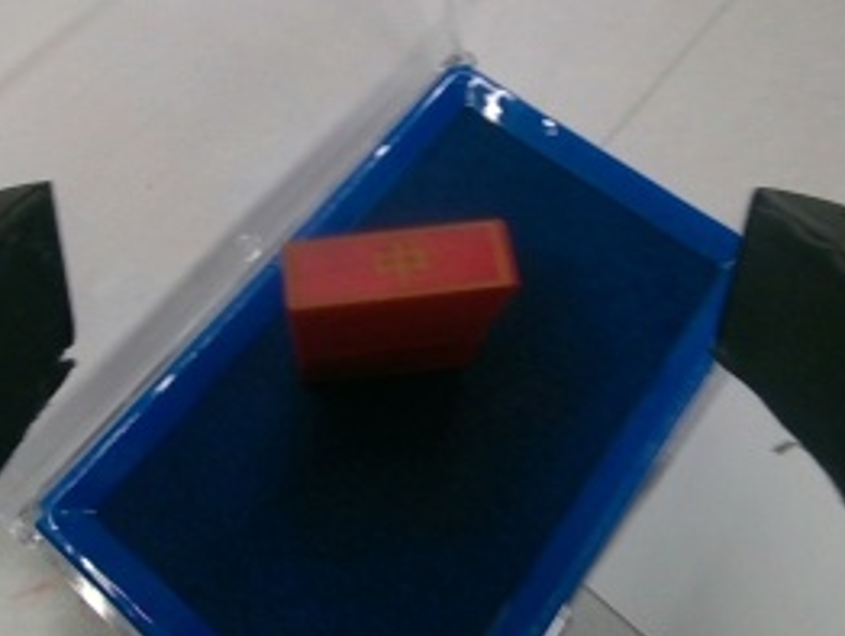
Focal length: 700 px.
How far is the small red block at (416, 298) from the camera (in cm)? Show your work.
True size ≈ 3.4 cm
Opposite edges: (289, 312), (517, 287)
Apparent size = √((517 - 289)² + (312 - 287)²) = 229 px
Distance = focal length · true size / apparent size = 700 · 3.4 / 229 = 10.4 cm
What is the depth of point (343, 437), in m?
0.131
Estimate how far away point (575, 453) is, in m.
0.130
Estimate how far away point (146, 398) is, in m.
0.132
